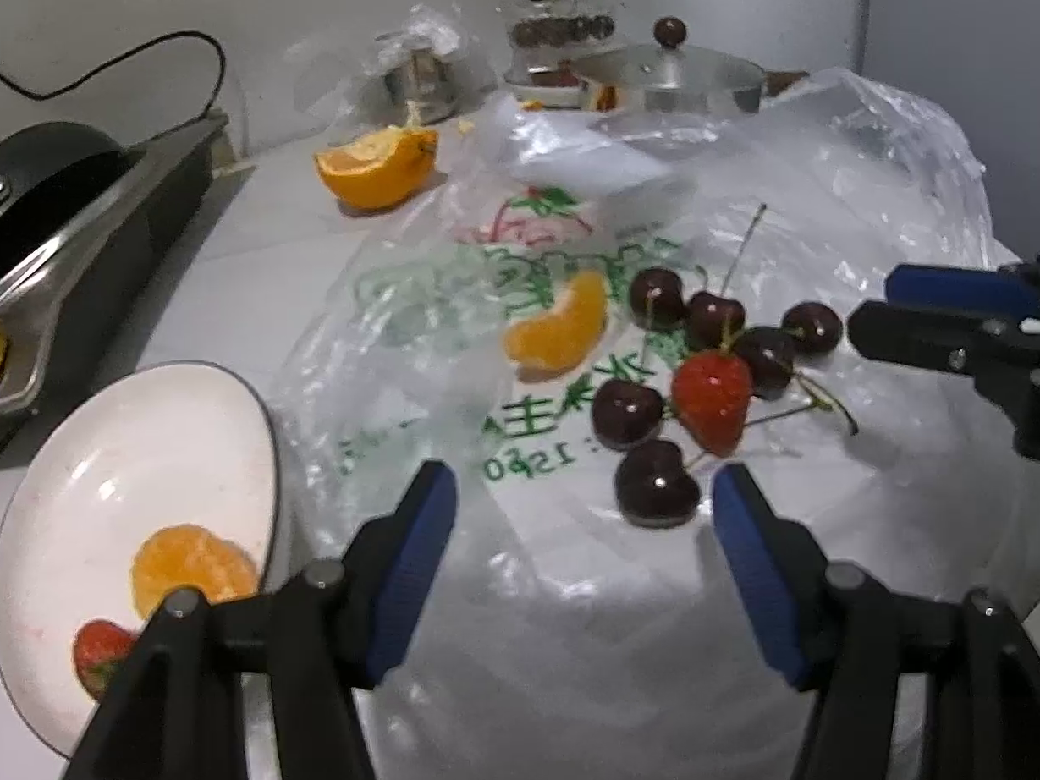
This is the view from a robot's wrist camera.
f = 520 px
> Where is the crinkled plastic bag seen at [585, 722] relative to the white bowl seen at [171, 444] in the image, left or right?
right
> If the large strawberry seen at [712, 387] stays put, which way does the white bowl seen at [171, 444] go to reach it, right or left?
right
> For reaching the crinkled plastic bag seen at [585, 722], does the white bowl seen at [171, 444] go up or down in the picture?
down
